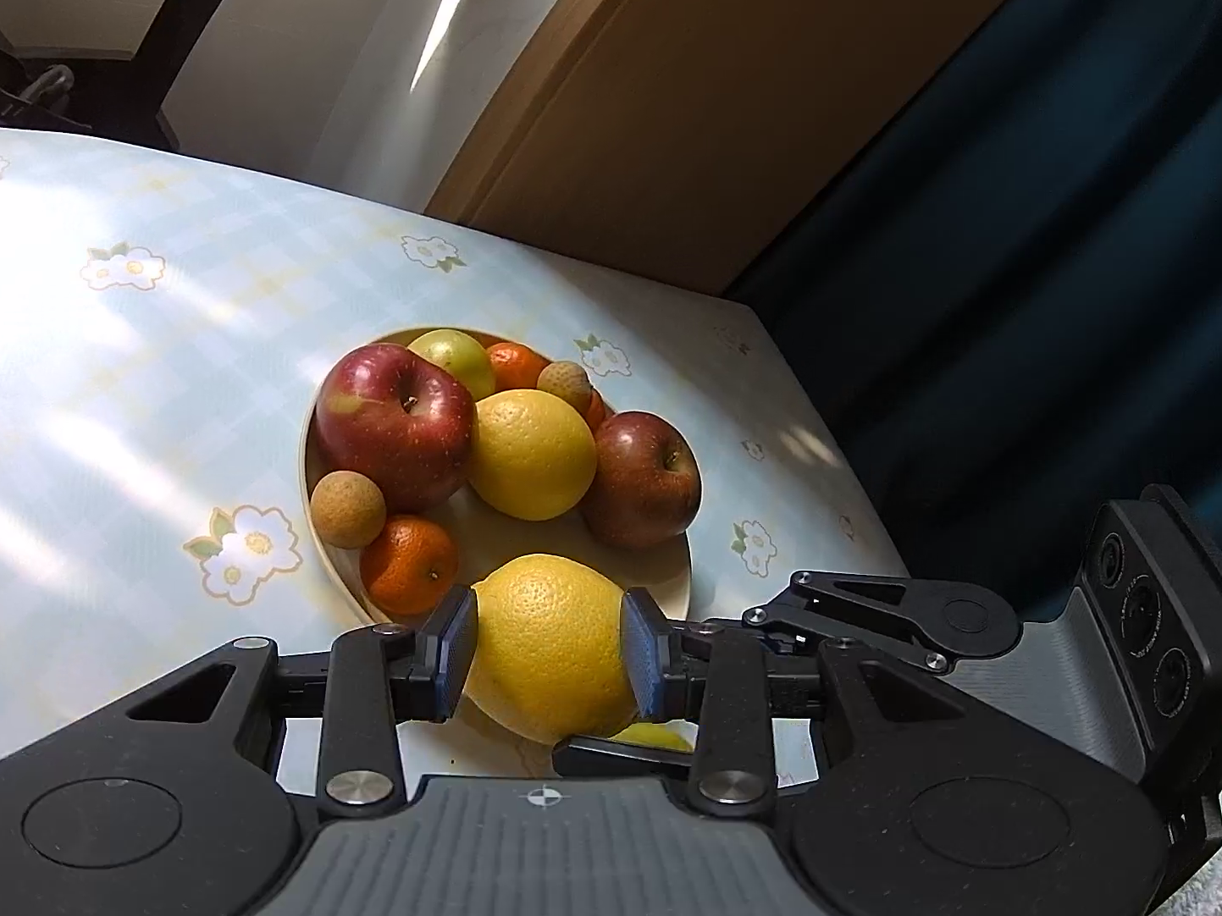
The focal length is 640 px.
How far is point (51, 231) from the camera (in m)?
0.24
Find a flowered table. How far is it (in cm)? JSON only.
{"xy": [50, 429], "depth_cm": 19.7}
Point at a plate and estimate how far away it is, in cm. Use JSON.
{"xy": [306, 463], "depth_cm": 23.1}
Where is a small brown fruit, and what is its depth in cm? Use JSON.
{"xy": [348, 510], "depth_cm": 20.6}
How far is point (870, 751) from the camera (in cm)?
6.2
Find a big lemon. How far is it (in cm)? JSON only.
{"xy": [545, 624], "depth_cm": 15.8}
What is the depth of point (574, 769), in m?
0.15
